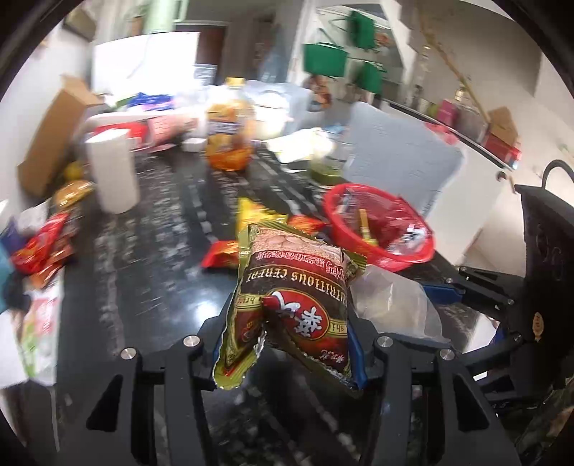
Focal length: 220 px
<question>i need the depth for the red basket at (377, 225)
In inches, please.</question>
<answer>12</answer>
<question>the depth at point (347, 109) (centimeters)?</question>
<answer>201</answer>
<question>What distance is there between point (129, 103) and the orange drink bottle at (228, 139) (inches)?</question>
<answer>15</answer>
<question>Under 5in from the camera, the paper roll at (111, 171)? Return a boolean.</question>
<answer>False</answer>
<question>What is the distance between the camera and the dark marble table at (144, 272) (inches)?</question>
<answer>9</answer>
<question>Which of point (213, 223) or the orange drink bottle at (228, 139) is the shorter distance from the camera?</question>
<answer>point (213, 223)</answer>
